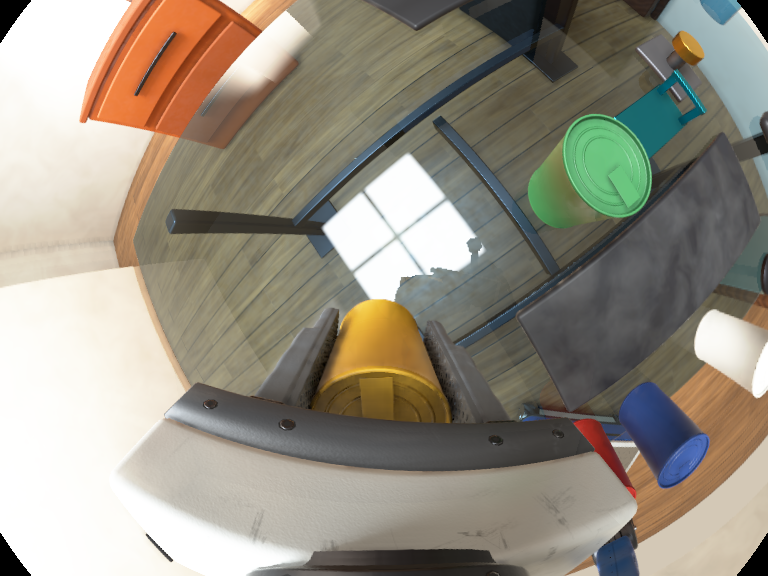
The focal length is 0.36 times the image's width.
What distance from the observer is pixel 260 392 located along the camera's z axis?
0.293 feet

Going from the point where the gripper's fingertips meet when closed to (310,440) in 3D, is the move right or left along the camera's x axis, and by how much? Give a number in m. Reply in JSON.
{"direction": "left", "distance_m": 0.017}

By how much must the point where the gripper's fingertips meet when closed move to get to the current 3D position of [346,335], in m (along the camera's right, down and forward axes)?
(-0.021, -0.003, -0.045)

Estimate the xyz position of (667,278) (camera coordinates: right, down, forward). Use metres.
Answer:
(0.302, -0.010, 0.180)

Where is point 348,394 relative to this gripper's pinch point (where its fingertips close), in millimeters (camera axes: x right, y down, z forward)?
(-14, 15, -93)

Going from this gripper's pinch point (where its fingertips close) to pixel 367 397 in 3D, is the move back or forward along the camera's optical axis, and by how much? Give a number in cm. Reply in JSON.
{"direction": "back", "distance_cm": 9.5}

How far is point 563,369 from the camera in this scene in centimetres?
23.3

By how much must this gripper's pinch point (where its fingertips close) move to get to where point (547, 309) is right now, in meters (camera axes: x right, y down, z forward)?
(0.160, -0.010, 0.027)

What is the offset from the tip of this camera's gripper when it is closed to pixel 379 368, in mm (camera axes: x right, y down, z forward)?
(0, 1, -99)

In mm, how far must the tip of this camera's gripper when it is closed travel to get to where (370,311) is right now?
22

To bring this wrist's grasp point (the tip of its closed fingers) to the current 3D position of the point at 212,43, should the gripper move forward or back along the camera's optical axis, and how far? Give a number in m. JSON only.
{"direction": "forward", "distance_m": 0.430}

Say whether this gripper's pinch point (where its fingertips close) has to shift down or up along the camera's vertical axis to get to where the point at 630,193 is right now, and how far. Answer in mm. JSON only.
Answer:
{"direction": "up", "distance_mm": 89}

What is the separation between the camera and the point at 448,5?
8.05 inches

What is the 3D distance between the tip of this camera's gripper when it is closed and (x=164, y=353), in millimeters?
2338

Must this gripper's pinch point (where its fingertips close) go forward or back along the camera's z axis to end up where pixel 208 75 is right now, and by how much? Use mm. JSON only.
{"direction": "forward", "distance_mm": 558}

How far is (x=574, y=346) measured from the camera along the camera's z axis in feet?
0.745

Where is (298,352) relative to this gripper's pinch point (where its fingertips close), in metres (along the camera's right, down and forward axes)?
(-0.039, 0.000, -0.081)

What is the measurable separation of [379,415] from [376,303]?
0.355ft

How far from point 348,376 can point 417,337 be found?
0.072 meters

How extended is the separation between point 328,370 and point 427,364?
49mm
